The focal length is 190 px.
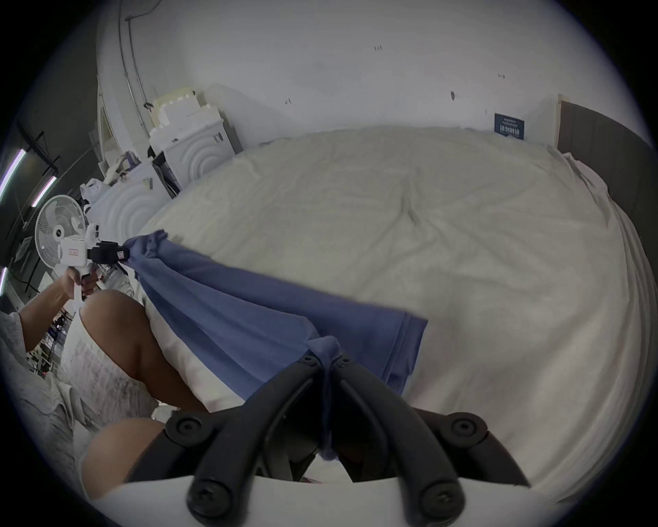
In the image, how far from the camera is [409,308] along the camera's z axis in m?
0.166

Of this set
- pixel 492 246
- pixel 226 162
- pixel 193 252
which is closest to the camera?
pixel 492 246

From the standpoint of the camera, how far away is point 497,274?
0.159 m

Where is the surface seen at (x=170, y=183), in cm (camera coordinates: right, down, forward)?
(-109.1, -55.0, 97.4)

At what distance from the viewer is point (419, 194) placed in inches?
11.13

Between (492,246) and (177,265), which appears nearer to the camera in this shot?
(492,246)

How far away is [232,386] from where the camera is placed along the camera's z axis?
150mm

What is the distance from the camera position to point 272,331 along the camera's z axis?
0.160 metres

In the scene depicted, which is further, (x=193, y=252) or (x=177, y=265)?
(x=193, y=252)

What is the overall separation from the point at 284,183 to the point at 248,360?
0.407m

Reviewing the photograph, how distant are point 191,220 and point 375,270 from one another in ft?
1.812

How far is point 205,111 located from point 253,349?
1.737 meters

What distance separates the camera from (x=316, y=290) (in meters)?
0.209

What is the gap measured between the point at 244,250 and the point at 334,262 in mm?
157

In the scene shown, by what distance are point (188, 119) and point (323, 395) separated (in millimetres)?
1707

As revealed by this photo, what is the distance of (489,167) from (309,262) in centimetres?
43.5

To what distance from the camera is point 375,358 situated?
0.141 m

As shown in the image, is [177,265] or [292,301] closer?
[292,301]

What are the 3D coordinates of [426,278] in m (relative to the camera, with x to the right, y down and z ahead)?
(0.099, 0.015, 0.182)

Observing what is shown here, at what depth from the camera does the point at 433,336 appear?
0.468ft

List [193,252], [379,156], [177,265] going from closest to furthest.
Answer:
[177,265], [193,252], [379,156]

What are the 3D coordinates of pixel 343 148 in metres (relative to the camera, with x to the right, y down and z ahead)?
(0.047, -0.370, 0.553)

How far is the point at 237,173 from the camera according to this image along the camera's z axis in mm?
685
